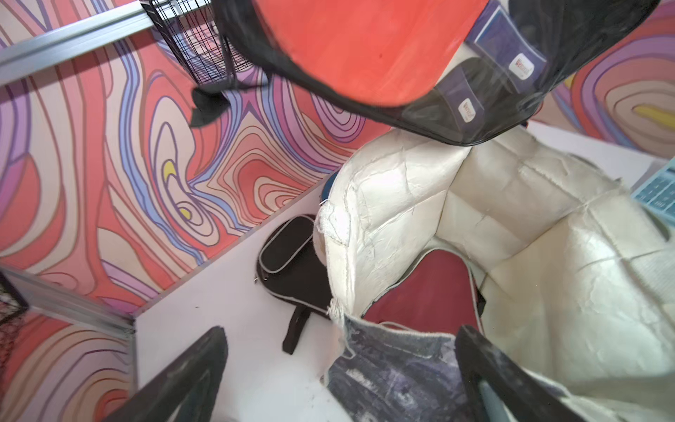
closer to camera (point 481,67 vs point 112,346): point 481,67
more distant: point 286,120 or point 97,76: point 286,120
point 578,119 camera range: 64 centimetres
depth reading for point 246,108: 53 centimetres
distance point 578,119 to point 112,346: 127 centimetres
